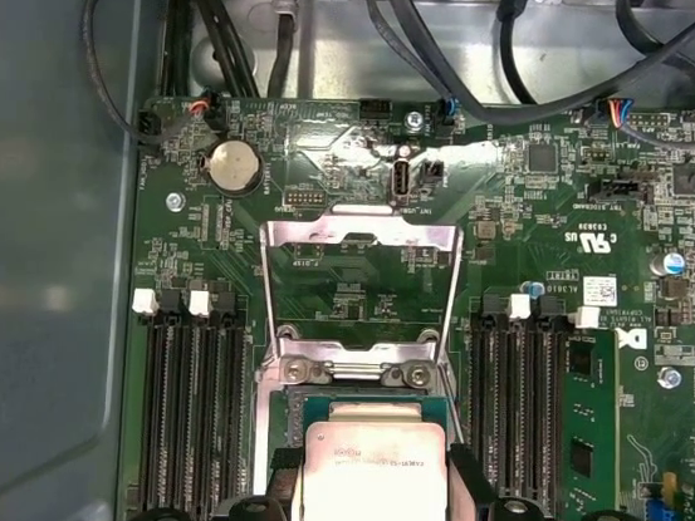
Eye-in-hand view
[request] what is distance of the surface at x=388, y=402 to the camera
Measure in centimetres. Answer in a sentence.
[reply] Seen from the camera, the surface at x=388, y=402 lies at a depth of 15.7 cm.
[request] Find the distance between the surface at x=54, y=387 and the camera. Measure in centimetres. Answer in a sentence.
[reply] The surface at x=54, y=387 appears at a camera distance of 15.2 cm.
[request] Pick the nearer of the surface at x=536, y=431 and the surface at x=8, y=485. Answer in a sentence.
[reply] Of the surface at x=536, y=431 and the surface at x=8, y=485, the shallower in depth is the surface at x=8, y=485.
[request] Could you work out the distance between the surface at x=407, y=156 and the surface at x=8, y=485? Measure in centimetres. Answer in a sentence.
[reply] Measured in 3D, the distance from the surface at x=407, y=156 to the surface at x=8, y=485 is 16.4 cm.
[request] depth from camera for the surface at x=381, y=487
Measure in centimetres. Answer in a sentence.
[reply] The camera is separated from the surface at x=381, y=487 by 14.7 cm.
